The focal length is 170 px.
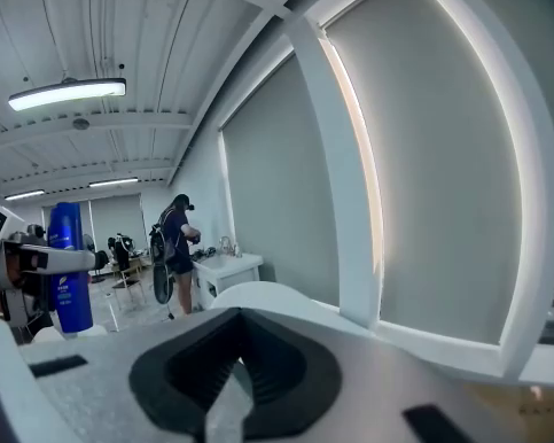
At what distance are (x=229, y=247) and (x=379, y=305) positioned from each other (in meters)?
1.575

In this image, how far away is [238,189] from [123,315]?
2.573m

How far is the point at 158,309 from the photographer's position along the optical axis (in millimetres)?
2073

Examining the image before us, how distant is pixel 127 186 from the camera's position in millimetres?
3552

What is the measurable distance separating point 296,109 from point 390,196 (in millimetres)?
969

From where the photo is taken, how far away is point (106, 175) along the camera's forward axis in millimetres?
2693

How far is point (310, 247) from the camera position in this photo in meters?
1.381

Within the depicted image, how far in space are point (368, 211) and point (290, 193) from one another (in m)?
0.714

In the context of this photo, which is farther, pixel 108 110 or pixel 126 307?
pixel 126 307

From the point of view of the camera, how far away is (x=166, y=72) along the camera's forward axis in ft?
4.075

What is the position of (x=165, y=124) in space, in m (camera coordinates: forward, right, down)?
(1.865, -1.447, -1.332)

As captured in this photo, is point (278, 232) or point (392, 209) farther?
point (278, 232)

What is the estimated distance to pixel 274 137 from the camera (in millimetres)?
1506

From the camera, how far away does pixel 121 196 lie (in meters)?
3.423

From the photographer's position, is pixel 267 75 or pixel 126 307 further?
pixel 126 307

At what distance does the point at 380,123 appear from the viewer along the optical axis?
897 millimetres

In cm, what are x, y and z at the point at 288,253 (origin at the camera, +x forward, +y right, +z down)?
(155.9, 10.6, 28.4)

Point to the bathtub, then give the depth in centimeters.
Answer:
(270, 293), 136.3 centimeters

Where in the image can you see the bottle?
(71, 307)
